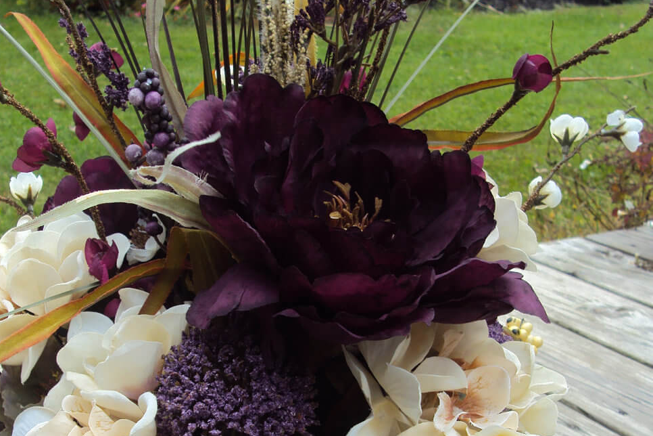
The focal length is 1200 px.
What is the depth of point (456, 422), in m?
0.576
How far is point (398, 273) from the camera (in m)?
0.544
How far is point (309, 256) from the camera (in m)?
0.538
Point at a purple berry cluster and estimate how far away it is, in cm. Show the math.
Location: (153, 115)
Endpoints: (143, 69), (163, 162)
Size in the image = sqrt((163 - 143)^2 + (162 - 69)^2) = 95 px
Physical size ≈ 4.7 cm
Distance = focal length * physical size / size in the image = 1200 * 4.7 / 95 = 59.4 cm
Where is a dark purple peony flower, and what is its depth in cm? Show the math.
Location: (342, 219)
Endpoints: (186, 136), (543, 316)
Size in the image = sqrt((543 - 186)^2 + (316 - 136)^2) = 400 px
Physical size ≈ 18.5 cm
Distance = focal length * physical size / size in the image = 1200 * 18.5 / 400 = 55.5 cm
